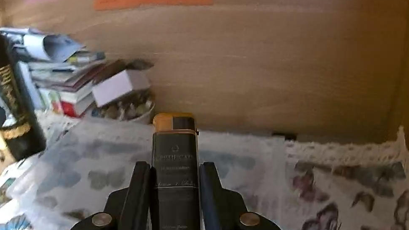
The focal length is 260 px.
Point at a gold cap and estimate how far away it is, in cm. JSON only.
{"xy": [165, 123], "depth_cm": 13.2}
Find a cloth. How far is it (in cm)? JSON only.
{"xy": [347, 207], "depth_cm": 23.6}
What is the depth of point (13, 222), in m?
0.254
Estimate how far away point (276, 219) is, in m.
0.247
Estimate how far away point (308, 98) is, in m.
0.370
